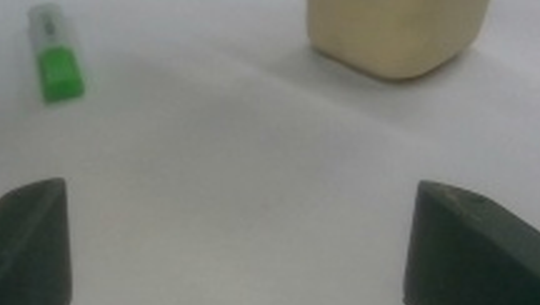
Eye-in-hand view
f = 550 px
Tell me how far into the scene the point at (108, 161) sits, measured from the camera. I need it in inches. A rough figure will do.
10 in

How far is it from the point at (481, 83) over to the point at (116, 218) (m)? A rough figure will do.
0.22 m

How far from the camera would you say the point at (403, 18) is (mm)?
296 mm

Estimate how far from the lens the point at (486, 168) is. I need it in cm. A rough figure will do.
27 cm

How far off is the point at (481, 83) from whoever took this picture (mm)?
328 mm

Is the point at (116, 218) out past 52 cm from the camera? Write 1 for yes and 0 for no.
0

